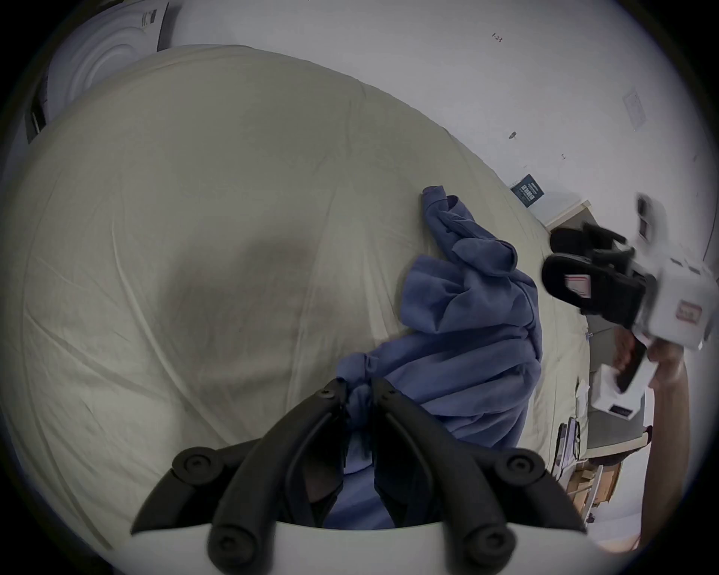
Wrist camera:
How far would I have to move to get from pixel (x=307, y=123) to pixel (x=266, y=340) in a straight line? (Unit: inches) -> About 10.6 inches.
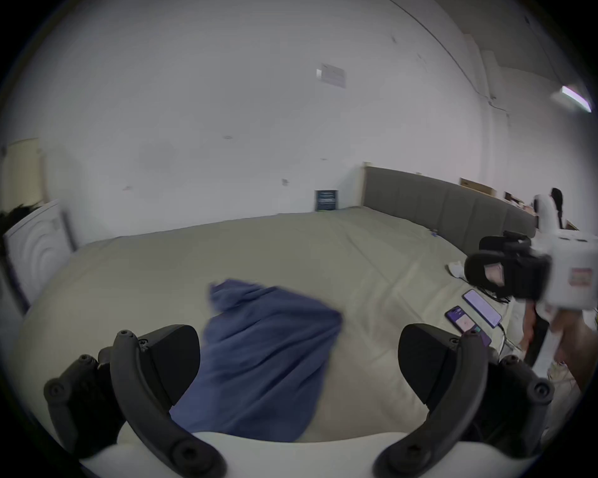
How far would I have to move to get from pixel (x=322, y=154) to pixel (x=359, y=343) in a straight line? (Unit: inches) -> About 44.0 inches.
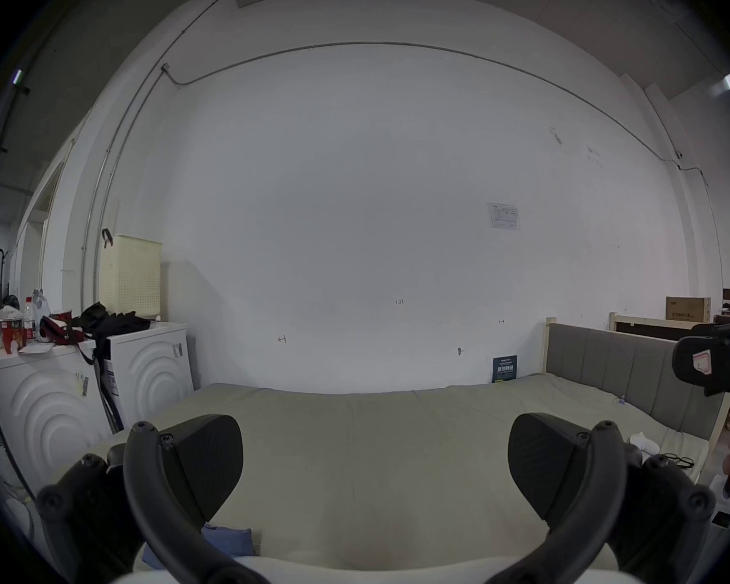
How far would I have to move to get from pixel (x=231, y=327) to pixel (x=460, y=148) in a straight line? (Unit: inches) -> About 70.3 inches.
